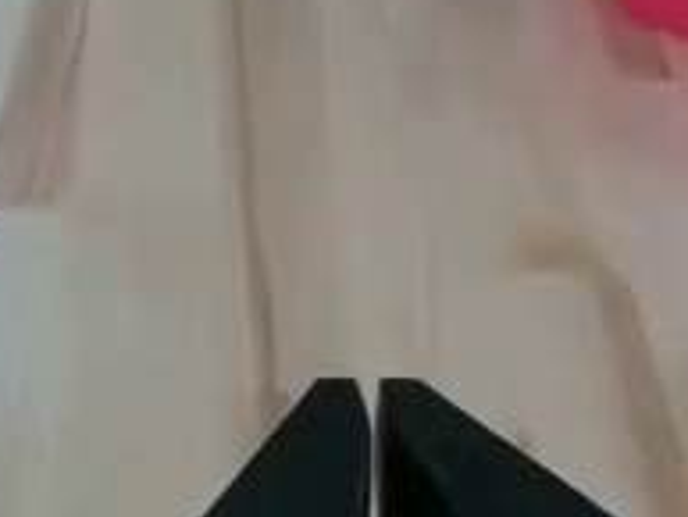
Can you see whether the point at (422, 401) or the point at (226, 33) is farther from the camera?
=> The point at (226, 33).
Tell me the distance from the camera to the point at (661, 251).
=> 38.9cm.
How big is the depth gap between the point at (272, 151) and the point at (515, 461)?
=> 29.7cm.
Along the viewing direction, how far away is the point at (204, 23)?
=> 42.1cm.
How far apart are the point at (204, 23) and the point at (529, 247) in real space, point to point?
=> 14.3cm.
How long would a straight line from the point at (515, 461) to the point at (272, 151) be?
=> 30.3cm.
I'd like the distance from the camera to the point at (529, 247).
=> 37.9cm.
